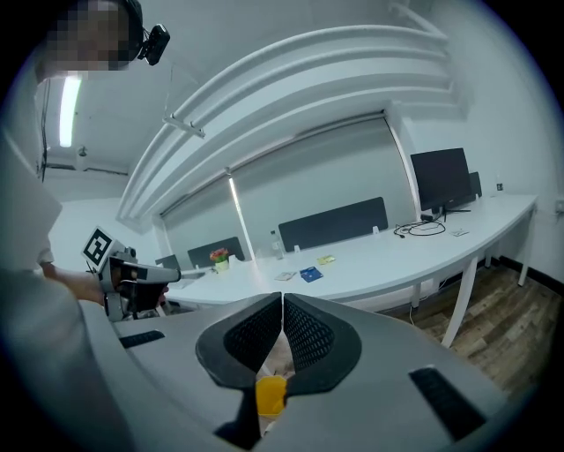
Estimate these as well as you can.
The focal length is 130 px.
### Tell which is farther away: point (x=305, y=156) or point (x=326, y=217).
point (x=305, y=156)

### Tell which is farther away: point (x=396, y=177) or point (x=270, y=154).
point (x=270, y=154)

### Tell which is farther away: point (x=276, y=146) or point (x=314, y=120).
point (x=276, y=146)

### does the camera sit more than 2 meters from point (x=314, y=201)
no

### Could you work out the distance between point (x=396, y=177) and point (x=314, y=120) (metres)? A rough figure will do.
0.89 meters

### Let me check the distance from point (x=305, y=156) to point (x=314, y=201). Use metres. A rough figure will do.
0.44 meters

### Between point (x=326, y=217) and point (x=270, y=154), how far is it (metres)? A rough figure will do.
0.88 meters

